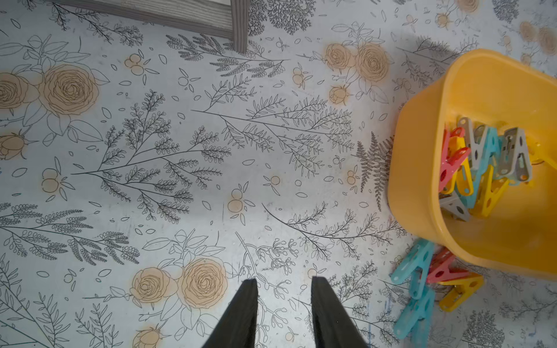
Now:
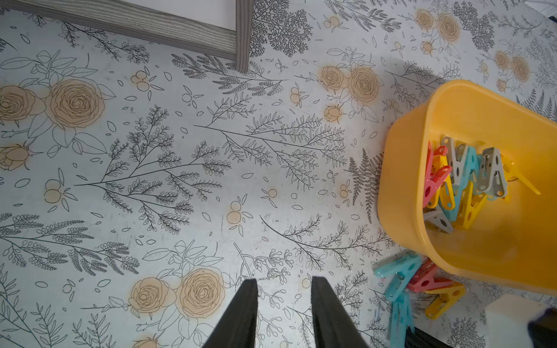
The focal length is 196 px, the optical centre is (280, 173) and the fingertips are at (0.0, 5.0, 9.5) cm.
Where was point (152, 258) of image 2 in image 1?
[152, 247]
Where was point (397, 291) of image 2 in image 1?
[409, 282]
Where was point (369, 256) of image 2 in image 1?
[379, 245]
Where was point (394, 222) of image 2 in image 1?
[406, 209]
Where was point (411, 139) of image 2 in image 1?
[425, 120]
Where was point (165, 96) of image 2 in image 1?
[161, 80]
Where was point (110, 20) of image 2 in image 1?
out of view
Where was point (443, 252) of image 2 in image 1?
[461, 241]
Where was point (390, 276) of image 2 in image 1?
[402, 266]
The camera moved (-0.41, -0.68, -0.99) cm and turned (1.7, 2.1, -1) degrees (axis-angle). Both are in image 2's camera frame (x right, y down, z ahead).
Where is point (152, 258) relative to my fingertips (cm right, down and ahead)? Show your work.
Same point in image 1: (152, 247)
Lens distortion: small
With the camera's turn undone = (152, 247) rotated by (-1.7, -2.1, 1) degrees = (139, 253)
Shift in x = 139 - 152 = -13 px
Pixels from centre = 139 - 280 = -141 px
Depth = (focal length * move right - pixels from centre * move ahead) / shift = (196 * (-0.41) - (-141) * (-0.99)) / (-13) = (-80.36 - 139.59) / (-13) = -219.95 / (-13) = 16.9 cm
Right of the camera ~ -11.1 cm
Down from the camera ~ 6.8 cm
Offset = (right, down, depth) - fingertips = (-11.1, 6.8, 16.9) - (0.0, 5.0, 9.5) = (-11.1, 1.8, 7.4) cm
Between the fingers? no
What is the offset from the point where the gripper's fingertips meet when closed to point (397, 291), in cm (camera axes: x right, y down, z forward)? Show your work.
Same point in image 1: (409, 282)
Lens distortion: small
With the camera's turn undone = (409, 282) rotated by (-1.7, -2.1, 1) degrees = (399, 289)
Shift in x = 399 - 397 = 2 px, too small to triangulate
Depth by eye ~ 20.5 cm
Right of the camera ~ 12.3 cm
Down from the camera ~ 11.5 cm
Offset = (right, down, depth) - fingertips = (12.3, 11.5, 20.5) - (0.0, 5.0, 9.5) = (12.3, 6.5, 11.0) cm
Between the fingers? no
